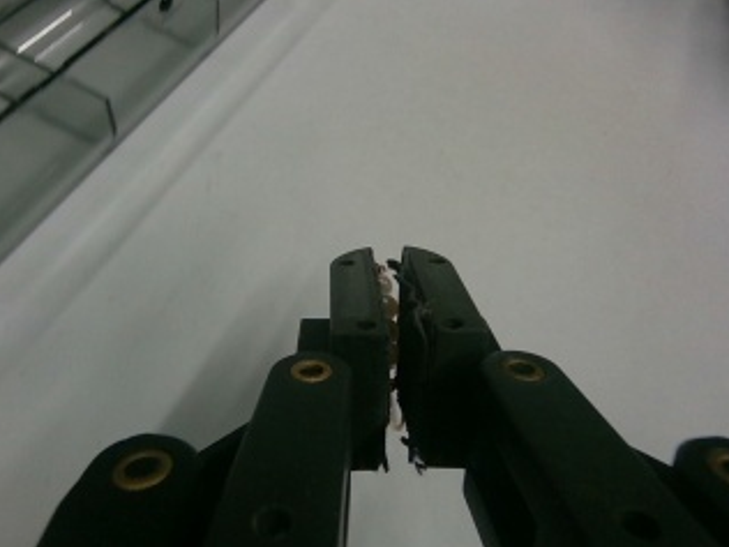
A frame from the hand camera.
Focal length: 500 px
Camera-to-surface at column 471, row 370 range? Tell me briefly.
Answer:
Looks like 77 mm.
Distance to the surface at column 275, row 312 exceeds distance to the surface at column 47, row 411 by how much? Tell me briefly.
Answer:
Around 27 mm, I think.
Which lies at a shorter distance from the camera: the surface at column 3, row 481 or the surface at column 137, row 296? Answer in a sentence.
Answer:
It looks like the surface at column 3, row 481 is nearer.
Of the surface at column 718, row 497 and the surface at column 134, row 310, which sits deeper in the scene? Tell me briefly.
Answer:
The surface at column 134, row 310 is further away.
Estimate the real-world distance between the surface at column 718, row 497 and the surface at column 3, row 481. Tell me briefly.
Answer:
They're about 140 mm apart.
